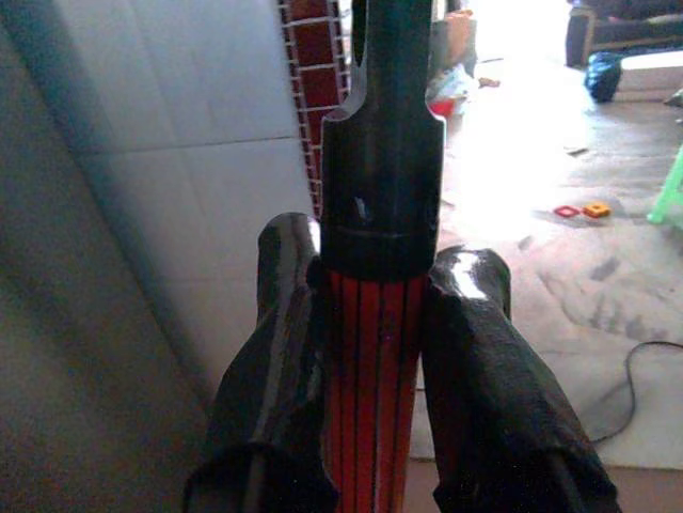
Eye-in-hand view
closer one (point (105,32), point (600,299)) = point (105,32)
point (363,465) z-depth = 10.0 cm
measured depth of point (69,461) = 49.6 cm
